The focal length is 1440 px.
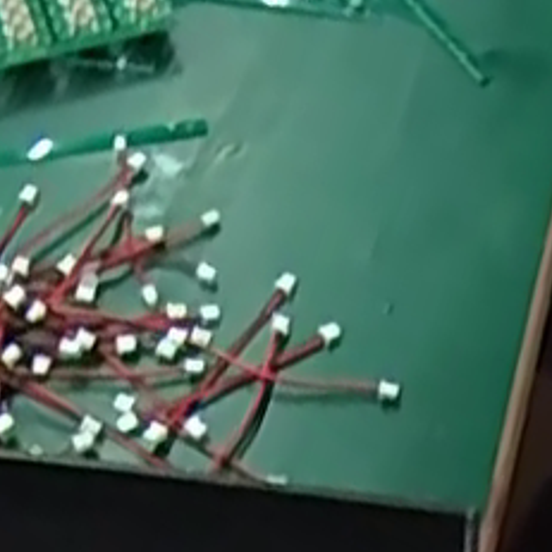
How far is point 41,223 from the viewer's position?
0.384m

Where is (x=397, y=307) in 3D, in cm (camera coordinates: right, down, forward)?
(3.1, 0.8, 36.5)

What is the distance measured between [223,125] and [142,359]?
8.1 centimetres

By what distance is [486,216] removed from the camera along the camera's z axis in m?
0.376

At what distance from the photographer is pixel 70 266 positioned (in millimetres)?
374

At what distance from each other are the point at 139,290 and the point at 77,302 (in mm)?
16

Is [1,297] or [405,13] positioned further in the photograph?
[405,13]

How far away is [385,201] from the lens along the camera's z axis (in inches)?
15.11

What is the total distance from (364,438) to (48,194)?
11.1cm

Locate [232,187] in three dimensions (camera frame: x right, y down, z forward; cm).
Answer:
(-1.2, -2.4, 38.9)

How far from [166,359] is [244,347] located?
2.0 cm

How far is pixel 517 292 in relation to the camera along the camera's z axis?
36.0cm

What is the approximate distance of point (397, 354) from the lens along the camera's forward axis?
1.160 feet

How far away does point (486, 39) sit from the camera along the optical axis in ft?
1.366

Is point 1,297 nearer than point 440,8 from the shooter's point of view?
Yes

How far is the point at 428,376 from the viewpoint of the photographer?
34.8 cm

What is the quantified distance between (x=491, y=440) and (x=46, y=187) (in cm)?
13.9

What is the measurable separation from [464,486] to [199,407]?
2.56 inches

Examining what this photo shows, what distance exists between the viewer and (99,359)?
13.99 inches

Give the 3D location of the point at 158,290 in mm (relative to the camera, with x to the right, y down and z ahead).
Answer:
(-30, 3, 368)
